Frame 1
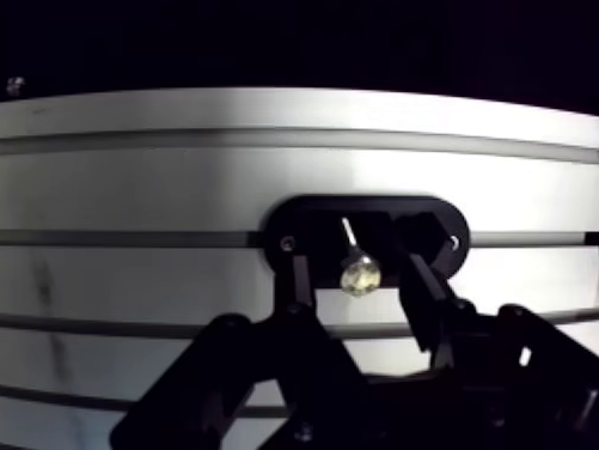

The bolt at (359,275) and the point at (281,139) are 3 in apart.
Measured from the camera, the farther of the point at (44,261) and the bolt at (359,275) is the point at (44,261).
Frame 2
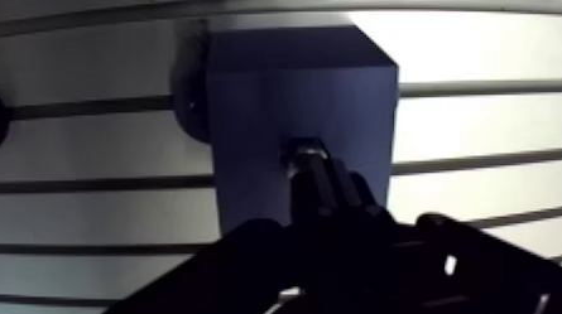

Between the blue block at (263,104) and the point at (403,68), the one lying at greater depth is the point at (403,68).
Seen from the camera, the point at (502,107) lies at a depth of 11 in.
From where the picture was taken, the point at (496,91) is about 11 in away.
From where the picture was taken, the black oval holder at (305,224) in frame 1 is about 9 in away.
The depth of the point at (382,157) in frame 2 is 8 in.
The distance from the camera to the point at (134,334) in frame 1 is 9 in.
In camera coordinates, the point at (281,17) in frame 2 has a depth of 9 in.
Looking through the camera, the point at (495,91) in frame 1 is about 9 in away.
